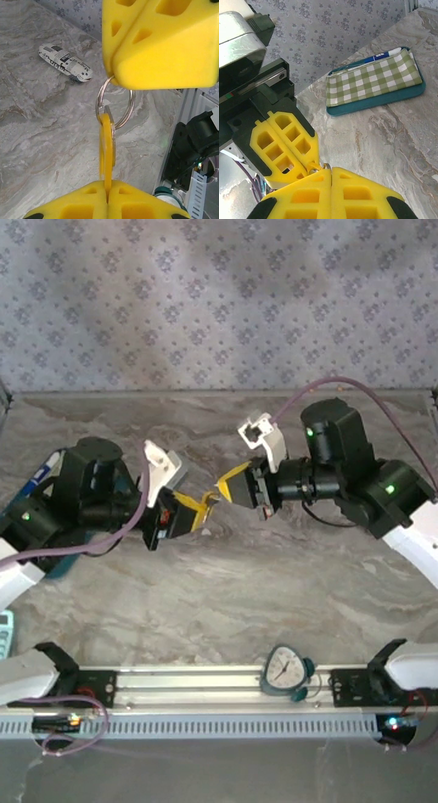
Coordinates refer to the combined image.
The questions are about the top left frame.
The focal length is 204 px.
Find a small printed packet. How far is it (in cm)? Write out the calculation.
Location: (65, 61)
Edges: (40, 46), (90, 78)
Apparent size = sqrt((90 - 40)^2 + (78 - 46)^2) = 59 px
Actual size: about 16.0 cm
Depth = focal length * actual size / apparent size = 204 * 16.0 / 59 = 55.3 cm
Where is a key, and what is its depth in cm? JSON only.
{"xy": [106, 142], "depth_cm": 7.9}
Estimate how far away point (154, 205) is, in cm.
6.8
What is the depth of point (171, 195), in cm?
40.5
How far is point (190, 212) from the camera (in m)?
0.457
